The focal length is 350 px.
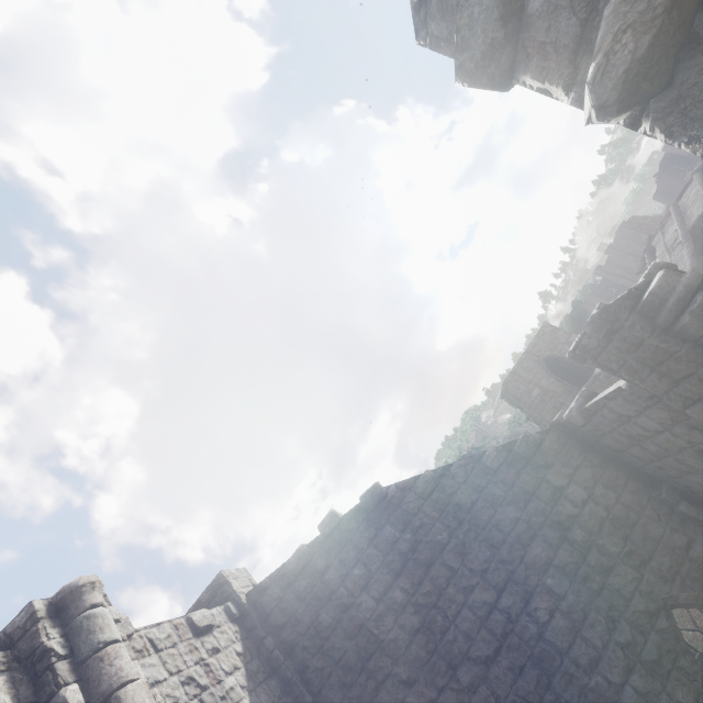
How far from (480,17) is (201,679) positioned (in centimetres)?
981

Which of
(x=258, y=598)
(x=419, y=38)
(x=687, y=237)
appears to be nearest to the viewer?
(x=419, y=38)

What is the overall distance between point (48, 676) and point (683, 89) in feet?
26.9

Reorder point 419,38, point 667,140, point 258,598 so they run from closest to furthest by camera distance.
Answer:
point 667,140, point 419,38, point 258,598

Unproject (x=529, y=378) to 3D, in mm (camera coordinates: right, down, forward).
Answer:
(13457, 2029, 26500)

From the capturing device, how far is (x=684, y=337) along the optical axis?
4.55 metres

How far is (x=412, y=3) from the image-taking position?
303 centimetres

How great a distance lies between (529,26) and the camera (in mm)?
2240

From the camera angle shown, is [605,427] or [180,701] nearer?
[180,701]

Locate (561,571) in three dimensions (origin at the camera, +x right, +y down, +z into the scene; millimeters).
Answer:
(4631, 4849, 7738)

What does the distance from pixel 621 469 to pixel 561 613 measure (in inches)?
139

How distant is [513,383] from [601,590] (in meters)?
20.6

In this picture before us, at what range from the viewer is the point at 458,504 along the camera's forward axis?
888 cm

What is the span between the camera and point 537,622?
7414 millimetres

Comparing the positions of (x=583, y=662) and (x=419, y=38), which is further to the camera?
(x=583, y=662)

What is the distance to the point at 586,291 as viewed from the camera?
76250mm

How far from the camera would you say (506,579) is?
789cm

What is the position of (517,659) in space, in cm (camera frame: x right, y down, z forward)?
(342, 633, 722)

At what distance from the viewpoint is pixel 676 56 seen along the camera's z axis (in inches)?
66.0

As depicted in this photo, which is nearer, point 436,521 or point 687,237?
point 436,521

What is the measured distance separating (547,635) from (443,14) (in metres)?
10.2

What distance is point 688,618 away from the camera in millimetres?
12398

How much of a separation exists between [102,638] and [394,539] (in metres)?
6.05
